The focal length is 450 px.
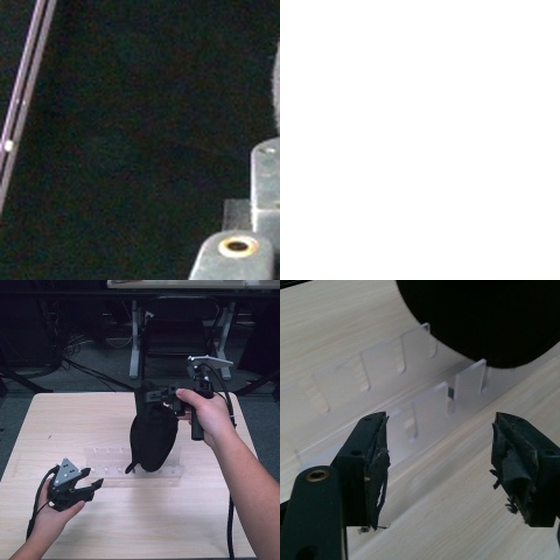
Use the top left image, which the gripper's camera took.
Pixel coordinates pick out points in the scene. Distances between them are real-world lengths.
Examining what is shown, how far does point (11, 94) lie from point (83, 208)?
0.324 meters

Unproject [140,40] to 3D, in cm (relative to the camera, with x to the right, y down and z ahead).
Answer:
(0.5, -23.7, 111.4)

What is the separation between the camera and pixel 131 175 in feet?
3.925

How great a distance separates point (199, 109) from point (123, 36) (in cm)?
25.8

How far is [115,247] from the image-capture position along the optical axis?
1.242 meters

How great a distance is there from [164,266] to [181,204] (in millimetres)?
187

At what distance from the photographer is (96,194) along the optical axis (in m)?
1.196

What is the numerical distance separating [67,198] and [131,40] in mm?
417

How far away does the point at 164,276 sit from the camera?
128.1 cm

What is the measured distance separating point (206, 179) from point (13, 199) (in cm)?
47.1

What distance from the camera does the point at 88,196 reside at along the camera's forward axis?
119.6cm

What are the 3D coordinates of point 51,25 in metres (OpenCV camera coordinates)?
(-0.187, -0.253, 1.083)

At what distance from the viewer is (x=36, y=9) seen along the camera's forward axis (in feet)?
3.430

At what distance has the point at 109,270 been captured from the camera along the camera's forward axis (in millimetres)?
1256

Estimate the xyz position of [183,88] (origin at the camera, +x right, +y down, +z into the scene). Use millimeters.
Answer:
(112, -131, 1152)

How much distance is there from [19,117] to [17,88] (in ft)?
0.208

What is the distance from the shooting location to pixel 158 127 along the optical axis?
1172mm

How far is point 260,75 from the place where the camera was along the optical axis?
1.166 metres
